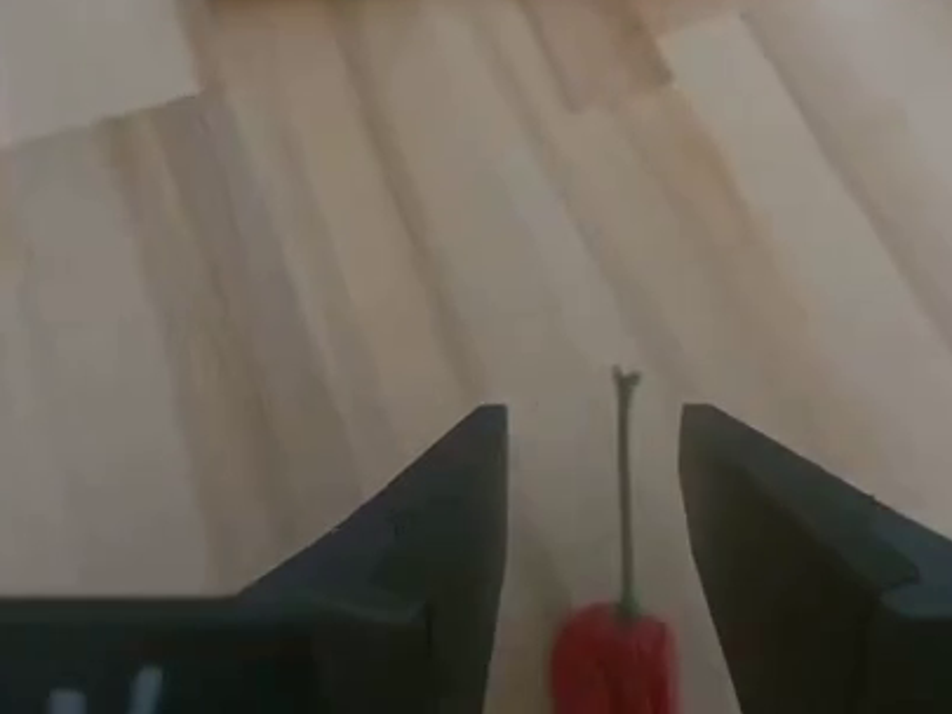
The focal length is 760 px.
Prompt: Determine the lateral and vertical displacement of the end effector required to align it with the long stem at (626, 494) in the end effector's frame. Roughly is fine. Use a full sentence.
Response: To center the long stem at (626, 494) on the tool axis, the gripper moves 6 millimetres to the right and 24 millimetres down.

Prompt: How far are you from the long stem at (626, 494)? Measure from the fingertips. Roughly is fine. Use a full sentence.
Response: From the end effector fingertips to the long stem at (626, 494) it is 30 millimetres.

